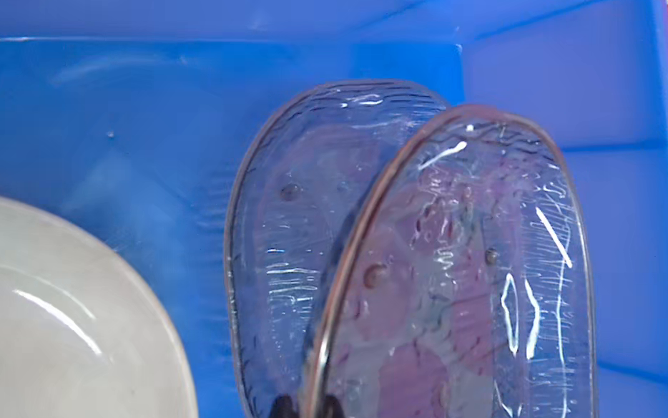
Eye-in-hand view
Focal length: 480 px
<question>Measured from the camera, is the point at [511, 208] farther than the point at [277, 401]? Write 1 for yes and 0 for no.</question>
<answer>1</answer>
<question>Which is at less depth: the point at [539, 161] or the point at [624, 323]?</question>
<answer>The point at [539, 161].</answer>
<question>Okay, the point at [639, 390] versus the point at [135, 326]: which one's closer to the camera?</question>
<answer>The point at [135, 326].</answer>
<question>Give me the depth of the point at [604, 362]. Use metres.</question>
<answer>0.243 m.</answer>
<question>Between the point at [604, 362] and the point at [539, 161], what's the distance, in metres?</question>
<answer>0.142 m.</answer>
